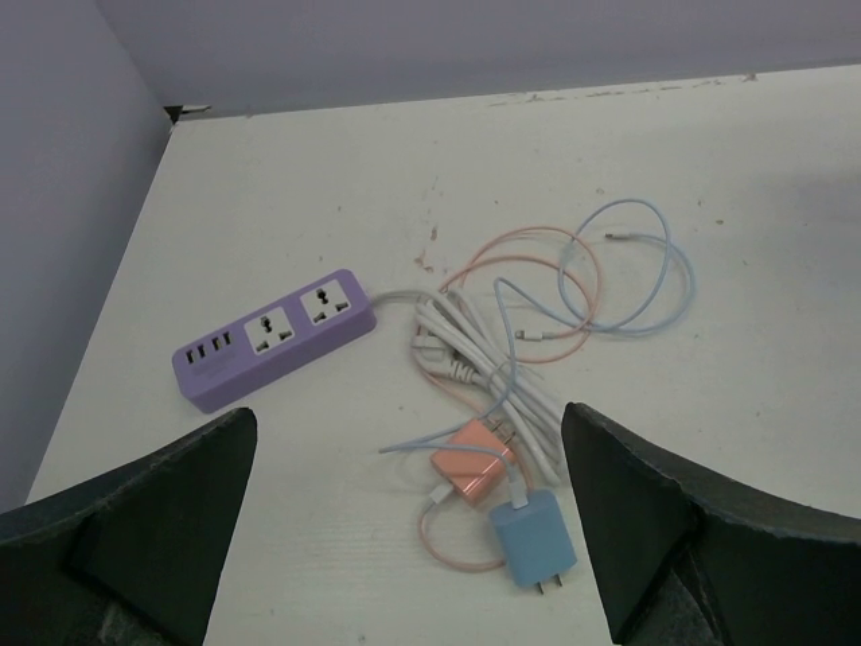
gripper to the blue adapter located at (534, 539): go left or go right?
Confirmed: right.
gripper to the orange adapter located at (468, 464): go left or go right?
Confirmed: right.
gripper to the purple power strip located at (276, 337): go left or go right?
Confirmed: left.
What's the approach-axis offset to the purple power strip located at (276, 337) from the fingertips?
Close to 18.7 cm.
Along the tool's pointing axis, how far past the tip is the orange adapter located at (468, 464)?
8.3 cm in the pointing direction.
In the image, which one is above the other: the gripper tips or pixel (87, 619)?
The gripper tips appear above pixel (87, 619) in the image.
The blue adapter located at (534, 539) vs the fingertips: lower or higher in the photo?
The blue adapter located at (534, 539) is lower in the photo.
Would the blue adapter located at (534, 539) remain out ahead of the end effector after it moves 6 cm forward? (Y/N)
N.
